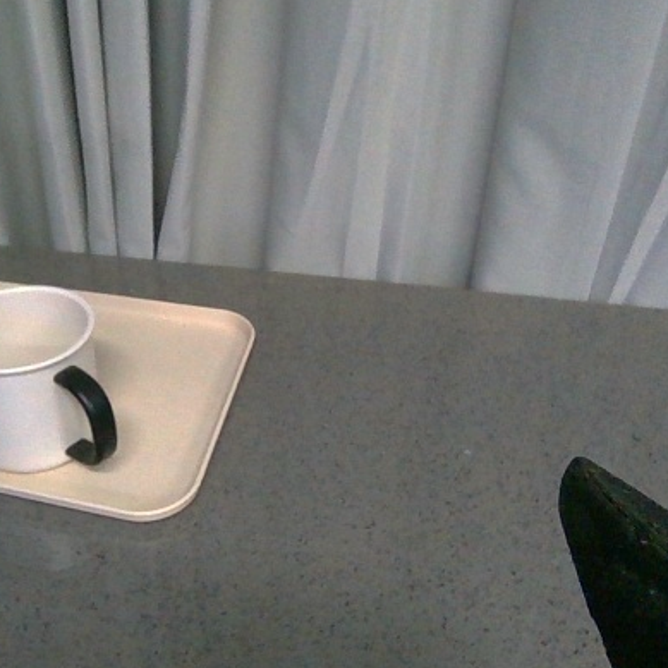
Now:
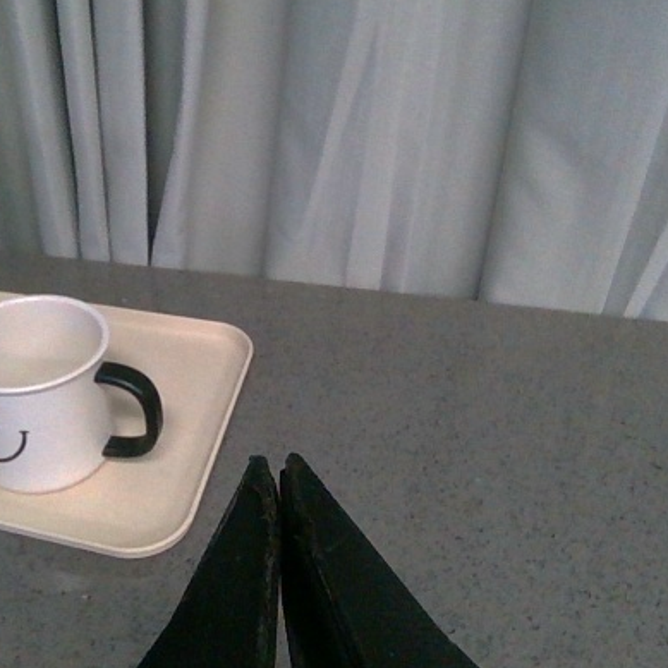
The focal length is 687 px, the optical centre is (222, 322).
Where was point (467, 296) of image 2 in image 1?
[459, 284]
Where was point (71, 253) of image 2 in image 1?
[80, 248]
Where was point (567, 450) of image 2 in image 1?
[552, 425]
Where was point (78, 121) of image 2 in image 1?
[87, 120]
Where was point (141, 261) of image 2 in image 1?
[147, 255]
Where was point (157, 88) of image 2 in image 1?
[162, 88]
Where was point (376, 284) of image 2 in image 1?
[372, 274]
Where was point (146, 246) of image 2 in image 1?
[152, 240]
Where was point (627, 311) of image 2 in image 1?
[612, 298]
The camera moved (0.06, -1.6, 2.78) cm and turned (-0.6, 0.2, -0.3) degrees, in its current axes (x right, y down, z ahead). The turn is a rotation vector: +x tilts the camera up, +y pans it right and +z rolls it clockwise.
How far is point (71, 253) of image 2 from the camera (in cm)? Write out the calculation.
Match in image 1: (80, 248)
Lens distortion: small
With the camera's turn undone = (80, 248) rotated by (0.6, -0.2, 0.3) degrees = (78, 240)
Shift in y = 240 - 253 = -13 px
Pixels from centre = 240 - 322 = -82 px
Depth = (focal length × move down - pixels from centre × move ahead) / shift = (687 × (-1.6) - (-82) × 2.78) / (-13) = (-1099.2 - (-227.96)) / (-13) = -871.24 / (-13) = 67.0 cm
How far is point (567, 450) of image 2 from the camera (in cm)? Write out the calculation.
Match in image 1: (552, 425)
Lens distortion: small
With the camera's turn undone = (552, 425) rotated by (0.6, -0.2, 0.3) degrees = (548, 419)
Shift in y = 419 - 450 = -31 px
Pixels from centre = 419 - 322 = 97 px
Depth = (focal length × move down - pixels from centre × move ahead) / shift = (687 × (-1.6) - 97 × 2.78) / (-31) = (-1099.2 - 269.66) / (-31) = -1368.86 / (-31) = 44.2 cm
